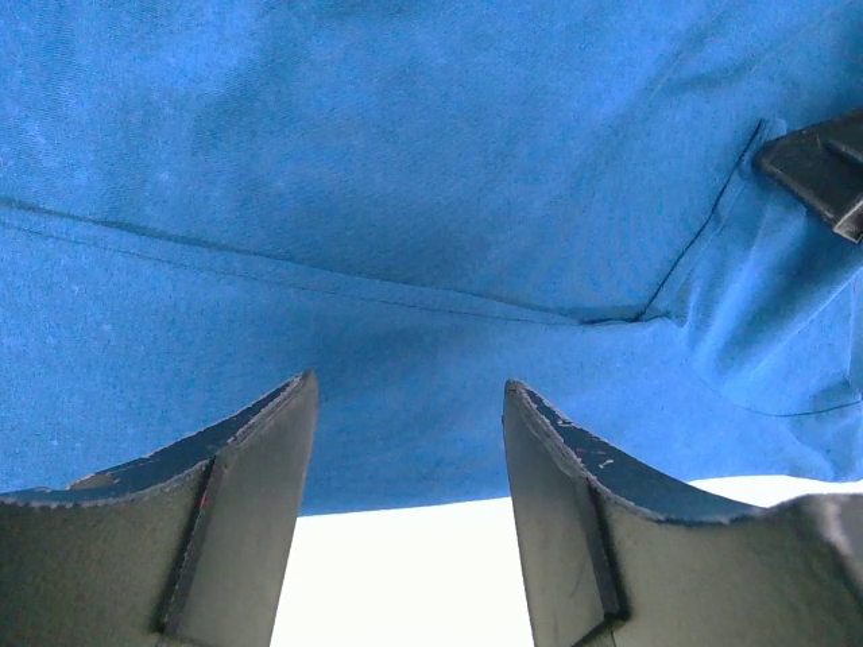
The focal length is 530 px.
Q: Tell me whether the jaws would still fall short of the blue cloth located at (x=424, y=202) once pushed 6 inches along their axis. Reply YES or NO.
A: NO
